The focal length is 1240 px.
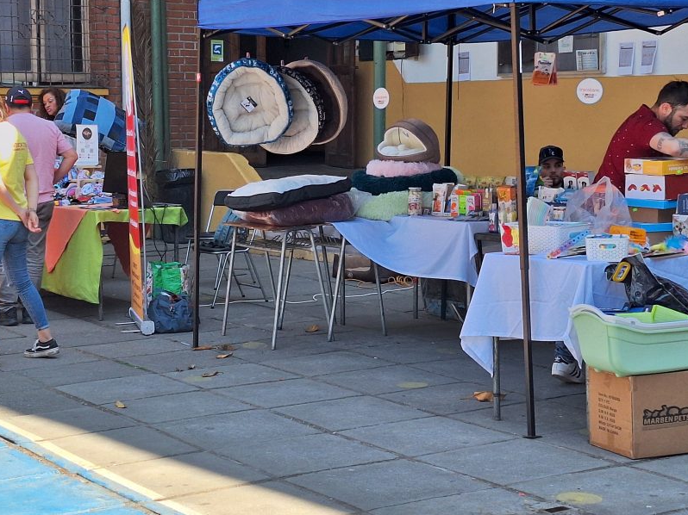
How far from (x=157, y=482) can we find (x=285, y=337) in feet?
11.3

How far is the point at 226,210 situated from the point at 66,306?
2.26 m

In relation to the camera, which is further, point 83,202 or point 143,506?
point 83,202

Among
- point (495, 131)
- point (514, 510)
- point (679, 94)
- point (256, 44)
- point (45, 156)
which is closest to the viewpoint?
point (514, 510)

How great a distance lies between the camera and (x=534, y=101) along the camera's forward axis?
43.6ft

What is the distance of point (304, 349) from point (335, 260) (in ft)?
4.70

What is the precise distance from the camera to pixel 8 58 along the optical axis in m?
13.8

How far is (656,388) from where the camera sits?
578 cm

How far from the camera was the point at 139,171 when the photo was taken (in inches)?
347

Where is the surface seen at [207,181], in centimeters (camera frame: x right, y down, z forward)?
(-158, -88, 1424)

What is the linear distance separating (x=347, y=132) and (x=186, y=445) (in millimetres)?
10024

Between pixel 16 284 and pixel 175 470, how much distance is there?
275 centimetres

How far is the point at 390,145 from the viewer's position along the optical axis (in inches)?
349

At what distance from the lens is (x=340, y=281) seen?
9.02 m

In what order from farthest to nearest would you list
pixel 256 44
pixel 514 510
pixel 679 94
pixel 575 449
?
pixel 256 44
pixel 679 94
pixel 575 449
pixel 514 510

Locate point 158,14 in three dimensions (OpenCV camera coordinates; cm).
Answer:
(-216, -284, 1432)

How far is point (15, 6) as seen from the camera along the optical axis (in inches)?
542

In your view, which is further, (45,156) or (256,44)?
(256,44)

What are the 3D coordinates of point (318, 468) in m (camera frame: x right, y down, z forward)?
(-0.12, 0.96, 5.64)

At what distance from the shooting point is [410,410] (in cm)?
673

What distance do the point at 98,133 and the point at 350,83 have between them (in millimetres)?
5504

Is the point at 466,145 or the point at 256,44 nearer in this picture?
the point at 466,145

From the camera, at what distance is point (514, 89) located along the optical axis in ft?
20.1
